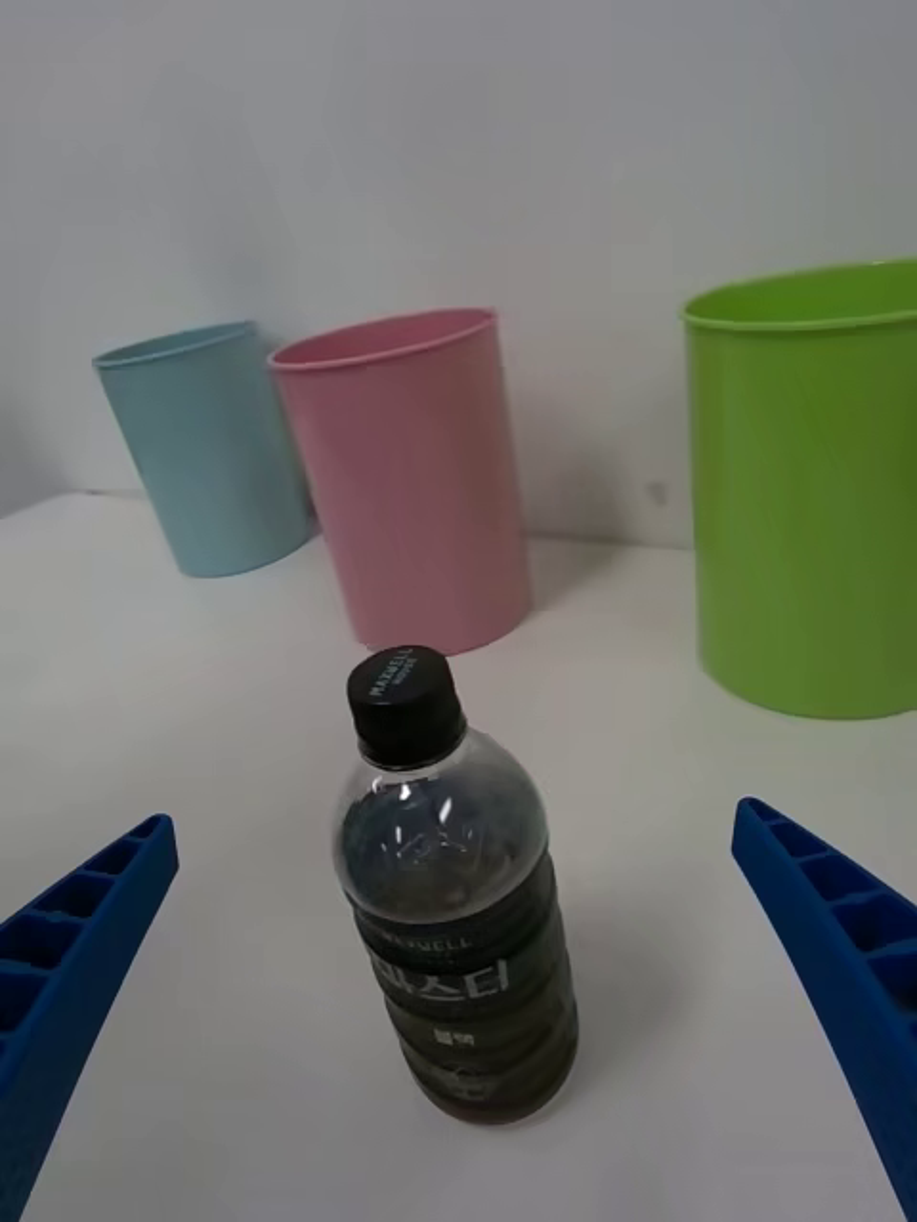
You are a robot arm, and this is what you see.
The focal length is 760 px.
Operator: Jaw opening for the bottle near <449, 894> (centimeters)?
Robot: 6.3 cm
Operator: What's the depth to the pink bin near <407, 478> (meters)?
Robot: 0.496 m
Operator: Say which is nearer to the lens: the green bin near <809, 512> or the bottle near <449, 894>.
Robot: The bottle
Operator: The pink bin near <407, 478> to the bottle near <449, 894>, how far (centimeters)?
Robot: 33.2 cm
